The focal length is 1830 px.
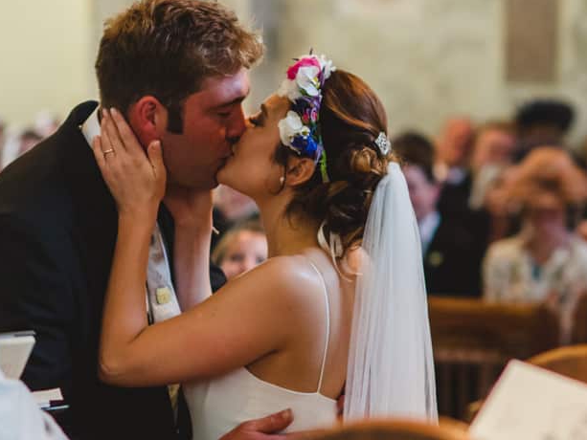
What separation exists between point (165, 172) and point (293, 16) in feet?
36.6

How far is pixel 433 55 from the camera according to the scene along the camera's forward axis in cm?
1375

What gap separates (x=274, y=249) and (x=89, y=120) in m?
0.38

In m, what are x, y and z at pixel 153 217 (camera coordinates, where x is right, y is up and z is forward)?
(-0.22, 0.00, 2.87)

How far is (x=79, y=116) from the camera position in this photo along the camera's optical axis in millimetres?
3047

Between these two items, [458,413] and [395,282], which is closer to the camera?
[395,282]

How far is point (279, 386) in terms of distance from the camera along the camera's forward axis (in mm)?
2982

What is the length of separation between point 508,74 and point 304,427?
1094 cm

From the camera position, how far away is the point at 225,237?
579 centimetres

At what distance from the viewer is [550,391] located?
1937 millimetres

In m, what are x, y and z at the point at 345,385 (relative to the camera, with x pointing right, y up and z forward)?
(0.08, -0.27, 3.03)

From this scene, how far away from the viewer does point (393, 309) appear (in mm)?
2960

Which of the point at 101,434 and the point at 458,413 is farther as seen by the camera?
the point at 458,413

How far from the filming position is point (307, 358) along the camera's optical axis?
9.79 ft

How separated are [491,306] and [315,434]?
3.82m

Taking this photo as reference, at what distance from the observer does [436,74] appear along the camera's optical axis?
13730mm

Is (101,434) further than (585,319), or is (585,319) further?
(585,319)

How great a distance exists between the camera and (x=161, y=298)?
10.0 feet

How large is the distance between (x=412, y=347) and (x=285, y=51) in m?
11.0

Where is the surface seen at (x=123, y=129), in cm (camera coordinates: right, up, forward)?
(-27, 15, 292)

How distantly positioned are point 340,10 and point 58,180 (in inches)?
437
